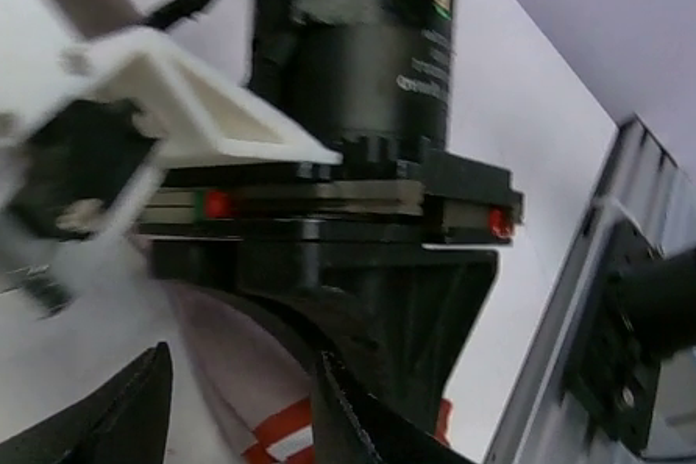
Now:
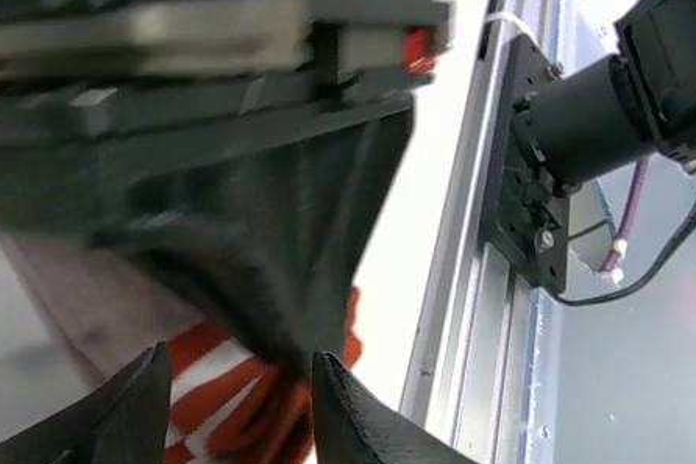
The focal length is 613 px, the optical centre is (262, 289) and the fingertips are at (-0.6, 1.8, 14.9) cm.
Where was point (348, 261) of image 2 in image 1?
[440, 374]
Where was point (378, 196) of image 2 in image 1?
[465, 324]
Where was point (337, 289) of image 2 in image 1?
[431, 394]
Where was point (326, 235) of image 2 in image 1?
[425, 343]
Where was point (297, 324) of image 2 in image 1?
[397, 406]
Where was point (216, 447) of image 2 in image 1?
out of view
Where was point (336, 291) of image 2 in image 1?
[429, 395]
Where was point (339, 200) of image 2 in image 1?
[435, 319]
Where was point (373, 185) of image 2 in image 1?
[461, 313]
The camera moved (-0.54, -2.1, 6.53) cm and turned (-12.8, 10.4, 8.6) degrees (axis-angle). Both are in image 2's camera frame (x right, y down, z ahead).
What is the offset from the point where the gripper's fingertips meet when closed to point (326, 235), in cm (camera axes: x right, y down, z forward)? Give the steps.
Match in image 1: (425, 343)
Lens distortion: small
Without the rotation = (425, 343) rotated by (12.8, -10.4, -8.6) degrees = (307, 190)
Parallax in y = 190 − 235 = -45 px
Pixels from centre = 190 − 289 = -99 px
Depth = (focal length × move down − pixels from centre × move ahead) / parallax = (613 × (-2.1) − (-99) × 6.53) / (-45) = (-1287.3 − (-646.47)) / (-45) = -640.83 / (-45) = 14.2 cm
Right of the camera = (x − centre x) × depth / focal length = (326 − 262) × 14.2 / 613 = 1.5 cm
Down from the camera = (y − centre y) × depth / focal length = (235 − 289) × 14.2 / 613 = -1.3 cm
From the fingertips = (right, down, depth) − fingertips = (1.5, -1.3, 14.2) − (-0.6, 1.8, 14.9) = (2.1, -3.1, -0.7) cm
Between the fingers? no
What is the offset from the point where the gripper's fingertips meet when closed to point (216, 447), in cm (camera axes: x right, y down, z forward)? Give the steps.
Match in image 1: out of view, so can't triangulate
Depth by eye ≈ 15.5 cm
Right of the camera = (x − centre x) × depth / focal length = (216 − 262) × 15.5 / 613 = -1.2 cm
Down from the camera = (y − centre y) × depth / focal length = (447 − 289) × 15.5 / 613 = 4.0 cm
From the fingertips = (right, down, depth) − fingertips = (-1.2, 4.0, 15.5) − (-0.6, 1.8, 14.9) = (-0.6, 2.2, 0.6) cm
Between the fingers? no
